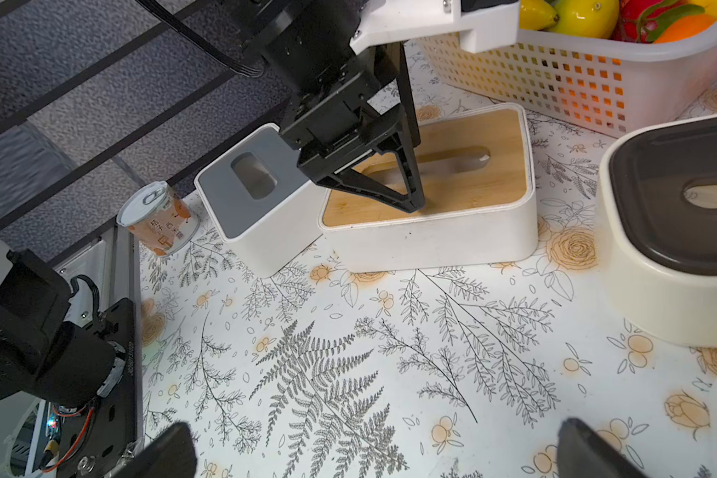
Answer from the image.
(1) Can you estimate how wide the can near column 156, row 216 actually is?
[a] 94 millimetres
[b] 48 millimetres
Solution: [a]
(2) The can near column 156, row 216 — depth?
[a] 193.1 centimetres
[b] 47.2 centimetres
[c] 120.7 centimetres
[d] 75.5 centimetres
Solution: [b]
